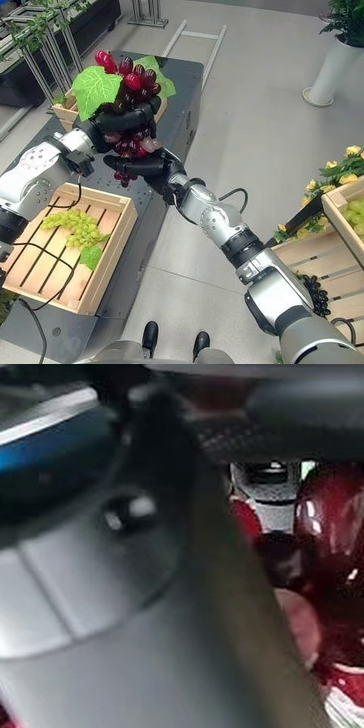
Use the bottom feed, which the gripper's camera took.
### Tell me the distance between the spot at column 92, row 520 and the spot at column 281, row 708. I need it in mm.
About 31 mm

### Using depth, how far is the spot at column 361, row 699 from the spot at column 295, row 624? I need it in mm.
About 26 mm

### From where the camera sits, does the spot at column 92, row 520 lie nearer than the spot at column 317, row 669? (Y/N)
Y

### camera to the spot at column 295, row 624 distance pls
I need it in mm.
About 94 mm

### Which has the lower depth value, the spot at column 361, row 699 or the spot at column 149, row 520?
The spot at column 149, row 520

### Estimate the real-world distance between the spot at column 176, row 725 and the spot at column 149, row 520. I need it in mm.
About 22 mm

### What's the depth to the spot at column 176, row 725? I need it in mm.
About 55 mm

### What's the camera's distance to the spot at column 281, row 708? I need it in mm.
About 59 mm

